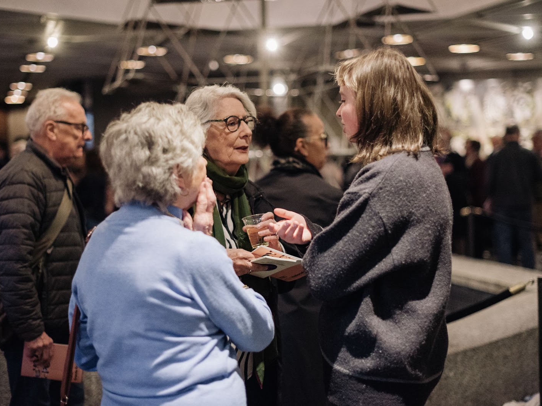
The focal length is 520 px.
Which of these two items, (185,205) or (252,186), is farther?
(252,186)

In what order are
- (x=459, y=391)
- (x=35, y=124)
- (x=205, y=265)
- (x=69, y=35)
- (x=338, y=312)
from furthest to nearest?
(x=69, y=35), (x=459, y=391), (x=35, y=124), (x=338, y=312), (x=205, y=265)

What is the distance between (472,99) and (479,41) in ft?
11.6

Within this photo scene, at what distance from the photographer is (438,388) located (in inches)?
109

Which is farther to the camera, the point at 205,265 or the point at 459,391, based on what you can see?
the point at 459,391

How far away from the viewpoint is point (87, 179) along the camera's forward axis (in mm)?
5470

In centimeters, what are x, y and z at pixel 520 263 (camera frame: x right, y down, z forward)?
(323, 78, 680)

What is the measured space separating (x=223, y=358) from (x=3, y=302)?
116 cm

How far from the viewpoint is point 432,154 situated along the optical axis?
1608mm

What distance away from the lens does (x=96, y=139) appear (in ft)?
43.2

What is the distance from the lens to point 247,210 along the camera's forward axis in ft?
6.76

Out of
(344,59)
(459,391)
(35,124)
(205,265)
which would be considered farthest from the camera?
(459,391)

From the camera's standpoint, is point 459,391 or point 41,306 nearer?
point 41,306

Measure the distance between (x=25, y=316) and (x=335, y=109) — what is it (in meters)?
9.78

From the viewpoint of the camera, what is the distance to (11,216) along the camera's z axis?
2.04 m

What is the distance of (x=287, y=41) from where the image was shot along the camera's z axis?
728cm

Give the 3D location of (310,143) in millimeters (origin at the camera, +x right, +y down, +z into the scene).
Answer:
(221, -332, 2916)

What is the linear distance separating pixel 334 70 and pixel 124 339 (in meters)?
1.13

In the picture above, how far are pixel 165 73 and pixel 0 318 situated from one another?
9.75 m

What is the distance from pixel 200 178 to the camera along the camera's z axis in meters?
1.39

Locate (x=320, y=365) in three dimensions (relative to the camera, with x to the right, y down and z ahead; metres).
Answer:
(0.24, 0.79, 2.55)

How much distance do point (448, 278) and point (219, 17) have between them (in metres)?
5.43

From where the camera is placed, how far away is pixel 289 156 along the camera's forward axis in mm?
2900
